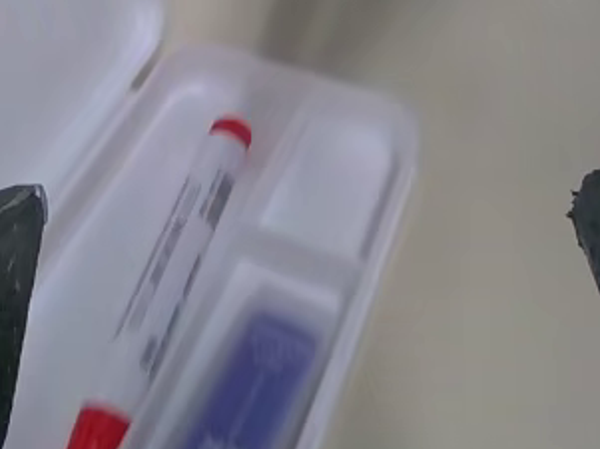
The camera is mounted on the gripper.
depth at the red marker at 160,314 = 0.21 m
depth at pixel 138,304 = 0.22 m
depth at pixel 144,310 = 0.22 m
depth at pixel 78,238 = 0.23 m
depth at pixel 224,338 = 0.21 m
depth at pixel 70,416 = 0.20 m
